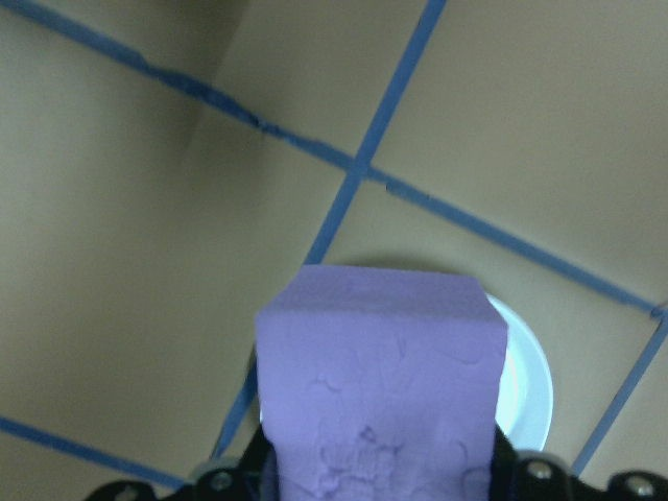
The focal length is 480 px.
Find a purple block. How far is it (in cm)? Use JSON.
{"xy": [381, 360], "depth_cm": 11.6}
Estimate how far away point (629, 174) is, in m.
0.290
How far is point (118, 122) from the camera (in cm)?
25.3
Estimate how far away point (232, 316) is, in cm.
28.3
